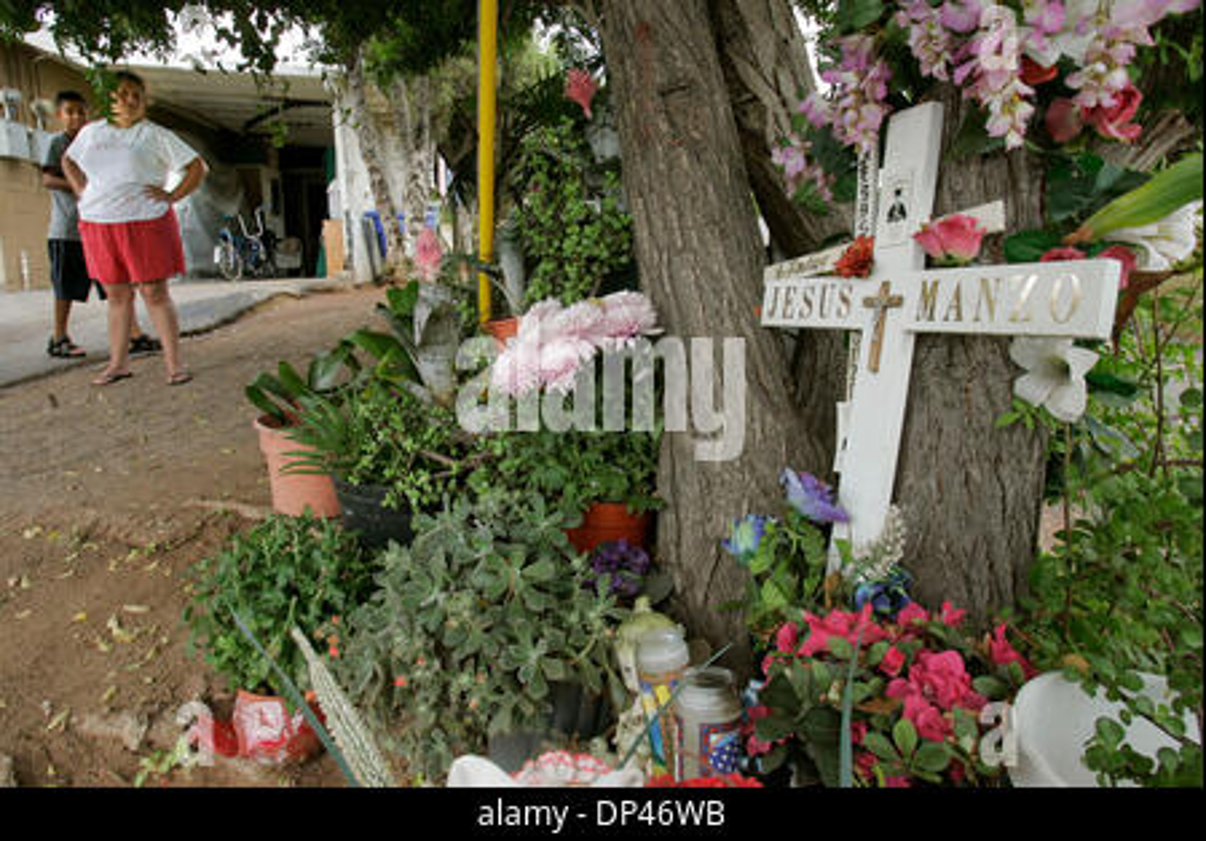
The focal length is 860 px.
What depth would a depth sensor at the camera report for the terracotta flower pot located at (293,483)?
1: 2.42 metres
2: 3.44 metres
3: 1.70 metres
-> 1
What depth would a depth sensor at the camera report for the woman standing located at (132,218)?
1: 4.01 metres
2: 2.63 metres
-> 1
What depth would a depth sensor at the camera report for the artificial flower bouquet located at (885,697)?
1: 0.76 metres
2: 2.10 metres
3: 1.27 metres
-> 3
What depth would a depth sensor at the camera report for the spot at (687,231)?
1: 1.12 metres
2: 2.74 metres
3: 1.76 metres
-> 3
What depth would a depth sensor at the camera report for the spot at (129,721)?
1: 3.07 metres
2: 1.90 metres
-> 2
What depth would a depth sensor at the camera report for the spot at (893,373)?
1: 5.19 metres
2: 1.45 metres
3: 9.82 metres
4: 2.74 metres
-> 2
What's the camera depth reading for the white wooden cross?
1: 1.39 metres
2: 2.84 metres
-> 1
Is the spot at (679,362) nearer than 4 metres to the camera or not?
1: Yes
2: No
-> 1
